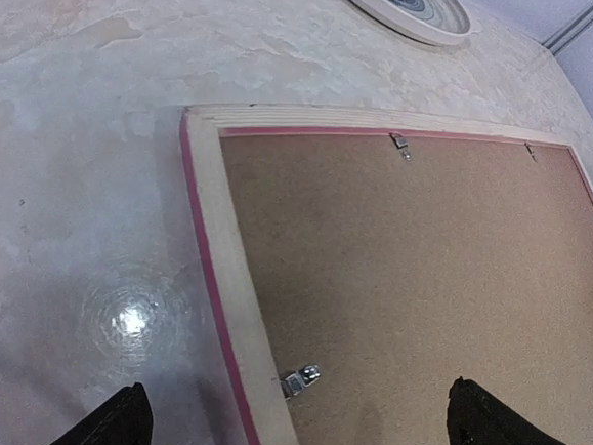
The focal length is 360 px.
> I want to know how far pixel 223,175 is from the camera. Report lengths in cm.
Approximately 15.1 cm.
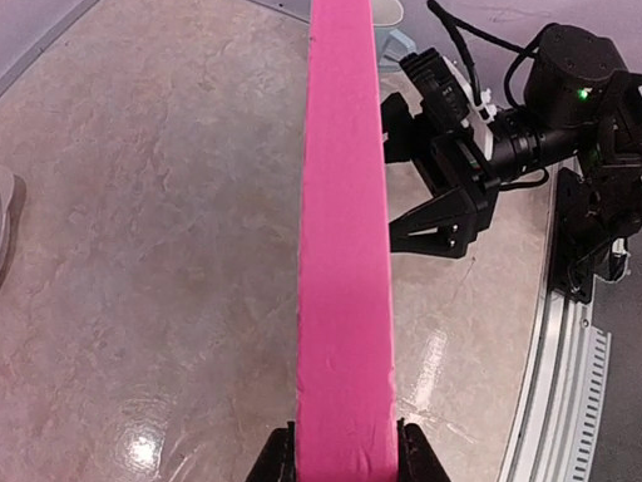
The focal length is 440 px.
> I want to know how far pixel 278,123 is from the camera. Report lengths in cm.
Approximately 49.5 cm.
